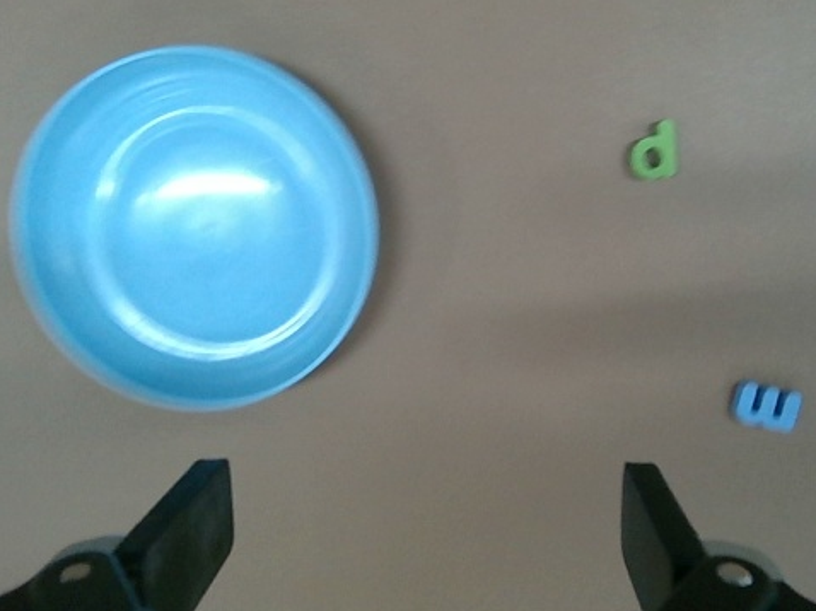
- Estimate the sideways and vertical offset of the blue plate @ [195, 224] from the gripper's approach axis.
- left: 14.7 centimeters and up: 5.8 centimeters
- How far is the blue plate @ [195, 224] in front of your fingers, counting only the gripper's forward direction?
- 22.2 centimeters
